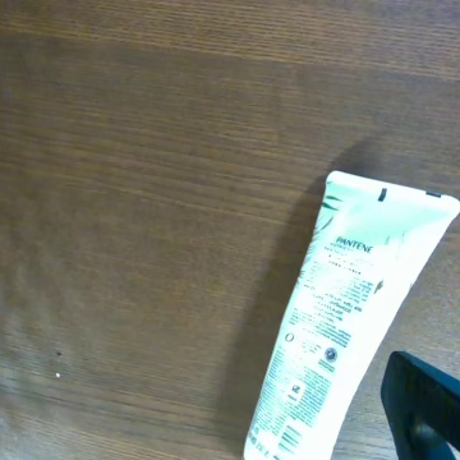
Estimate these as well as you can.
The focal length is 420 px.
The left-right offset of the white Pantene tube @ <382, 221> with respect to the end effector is 113mm right.
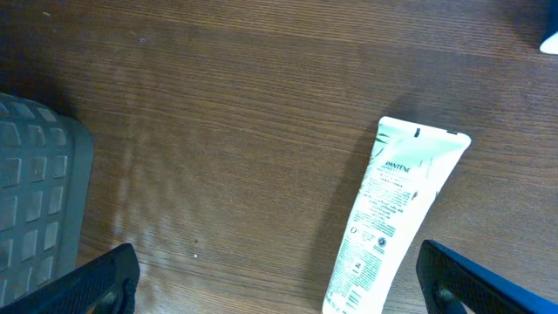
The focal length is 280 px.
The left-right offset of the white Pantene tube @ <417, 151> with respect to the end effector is 113mm right.
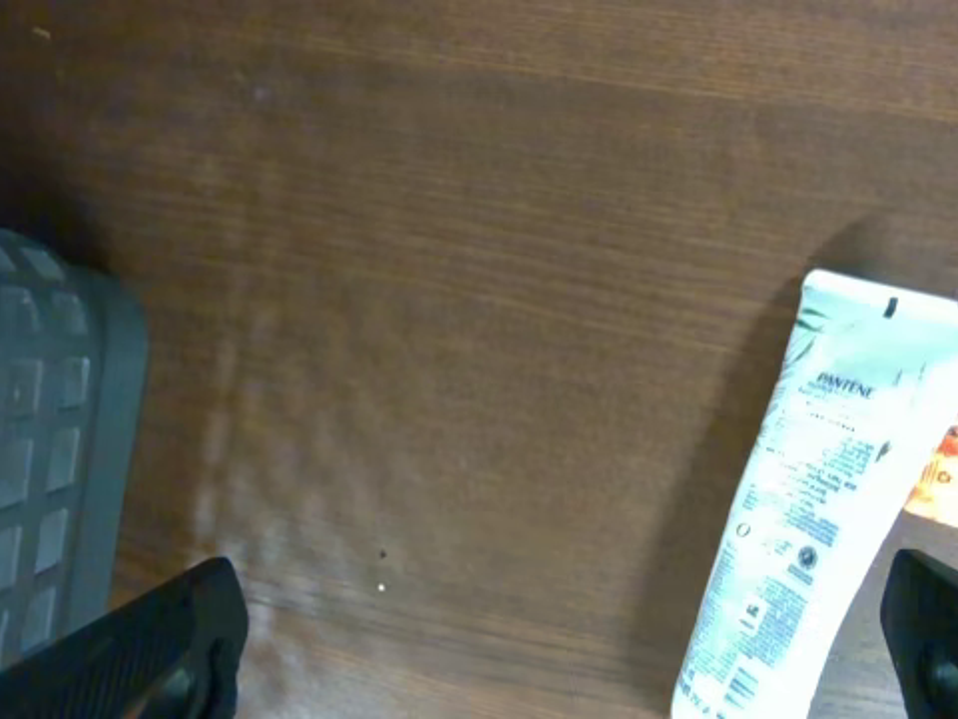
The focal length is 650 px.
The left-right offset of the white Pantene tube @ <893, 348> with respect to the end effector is 116mm right.
